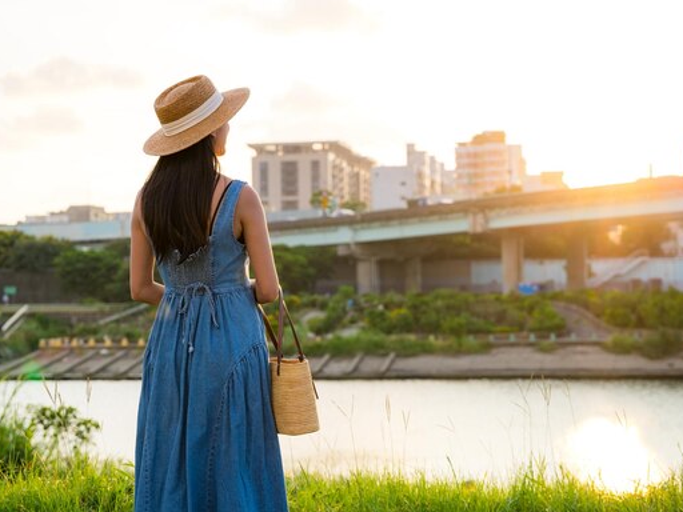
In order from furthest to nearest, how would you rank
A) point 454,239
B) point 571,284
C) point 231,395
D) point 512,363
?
point 454,239, point 571,284, point 512,363, point 231,395

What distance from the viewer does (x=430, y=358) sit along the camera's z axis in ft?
114

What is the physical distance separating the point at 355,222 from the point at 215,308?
141ft

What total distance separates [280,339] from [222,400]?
23 cm

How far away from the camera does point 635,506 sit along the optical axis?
3568 millimetres

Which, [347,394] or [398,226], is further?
[398,226]

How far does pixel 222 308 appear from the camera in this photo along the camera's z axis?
8.83 ft

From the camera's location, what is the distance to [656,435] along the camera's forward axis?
2300 cm

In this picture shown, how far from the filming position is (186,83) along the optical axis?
2.77 m

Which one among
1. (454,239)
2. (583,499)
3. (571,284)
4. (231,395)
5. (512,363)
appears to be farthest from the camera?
(454,239)

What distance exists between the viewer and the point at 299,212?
66.5m

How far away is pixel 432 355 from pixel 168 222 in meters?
32.5

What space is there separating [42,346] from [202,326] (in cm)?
3803

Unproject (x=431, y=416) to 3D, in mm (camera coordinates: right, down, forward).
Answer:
(2285, 4083, 25385)

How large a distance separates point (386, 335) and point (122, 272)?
15114 millimetres

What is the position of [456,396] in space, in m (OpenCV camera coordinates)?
(3.45, 4.21, 29.88)

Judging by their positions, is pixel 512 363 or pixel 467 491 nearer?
pixel 467 491

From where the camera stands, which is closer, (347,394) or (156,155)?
(156,155)

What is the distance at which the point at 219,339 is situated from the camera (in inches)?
105

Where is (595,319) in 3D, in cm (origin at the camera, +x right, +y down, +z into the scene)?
(923, 230, 3645)

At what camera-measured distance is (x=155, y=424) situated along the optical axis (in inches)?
106

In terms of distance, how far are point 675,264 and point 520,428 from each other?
28.1 meters

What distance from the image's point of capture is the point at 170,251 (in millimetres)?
2763
